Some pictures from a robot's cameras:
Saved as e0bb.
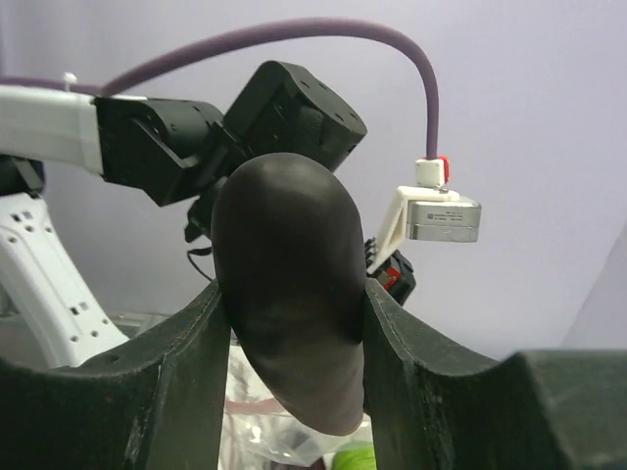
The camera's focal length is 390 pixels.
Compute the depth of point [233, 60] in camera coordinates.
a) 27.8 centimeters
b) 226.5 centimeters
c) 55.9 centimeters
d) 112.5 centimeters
c
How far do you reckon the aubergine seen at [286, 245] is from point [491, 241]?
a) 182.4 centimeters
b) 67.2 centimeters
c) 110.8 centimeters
b
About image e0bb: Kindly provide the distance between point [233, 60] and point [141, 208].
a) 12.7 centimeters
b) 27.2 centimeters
b
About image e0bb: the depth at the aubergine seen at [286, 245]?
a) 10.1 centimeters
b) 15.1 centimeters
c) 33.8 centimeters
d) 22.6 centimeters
a
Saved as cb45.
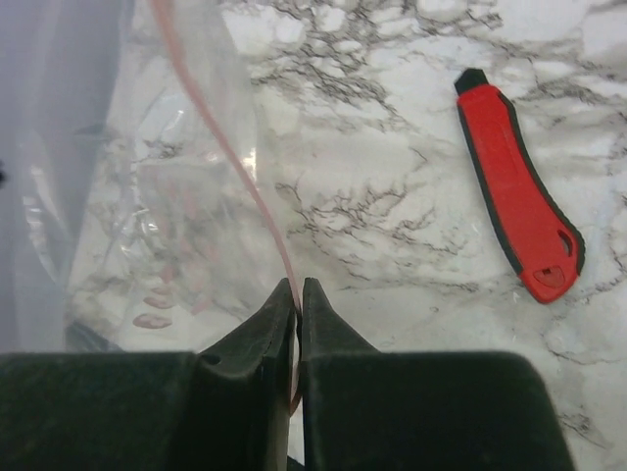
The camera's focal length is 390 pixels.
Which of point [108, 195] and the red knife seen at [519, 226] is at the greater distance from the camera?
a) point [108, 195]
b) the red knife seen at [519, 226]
a
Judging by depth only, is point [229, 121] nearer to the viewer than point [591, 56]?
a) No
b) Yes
a
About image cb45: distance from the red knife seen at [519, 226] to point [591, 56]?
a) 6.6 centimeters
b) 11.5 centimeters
b
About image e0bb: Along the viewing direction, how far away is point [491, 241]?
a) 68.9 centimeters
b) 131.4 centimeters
a
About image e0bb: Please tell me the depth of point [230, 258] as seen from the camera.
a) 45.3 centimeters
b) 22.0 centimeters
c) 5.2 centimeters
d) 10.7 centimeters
d
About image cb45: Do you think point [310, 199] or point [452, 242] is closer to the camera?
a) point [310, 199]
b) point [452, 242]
b
